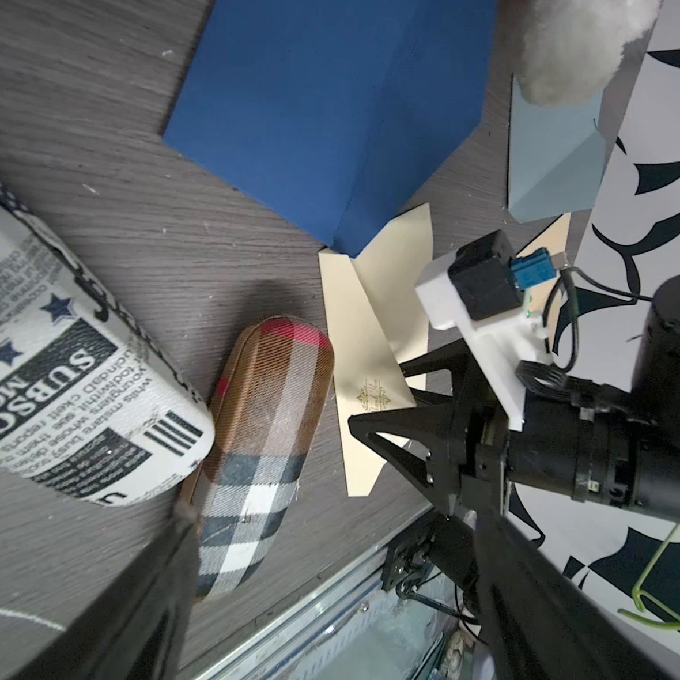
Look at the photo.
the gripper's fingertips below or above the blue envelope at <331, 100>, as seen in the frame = below
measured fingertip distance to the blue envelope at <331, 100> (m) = 0.189
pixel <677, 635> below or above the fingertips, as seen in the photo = below
